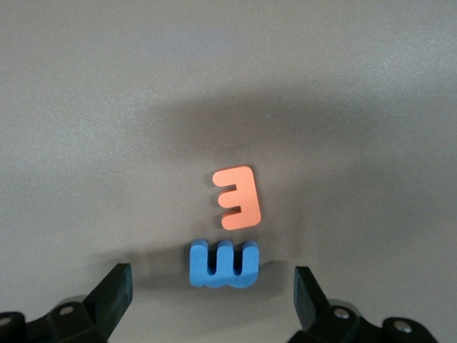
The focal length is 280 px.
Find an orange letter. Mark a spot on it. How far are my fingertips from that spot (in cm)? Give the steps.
Where the fingertips would meet: pixel (213, 279), depth ≈ 16.4 cm
Orange letter: pixel (243, 198), depth ≈ 14.1 cm
Forward = object depth - fingertip depth = 14.1 - 16.4 = -2.3 cm
Right of the fingertips ≈ 1.7 cm
Down from the fingertips ≈ -5.0 cm
Distance = √(forward² + right² + down²) = √((-2.3)² + 1.7² + (-5.0)²) = 5.8 cm
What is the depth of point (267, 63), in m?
0.136
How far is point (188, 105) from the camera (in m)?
0.139
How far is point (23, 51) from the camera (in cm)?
13.3
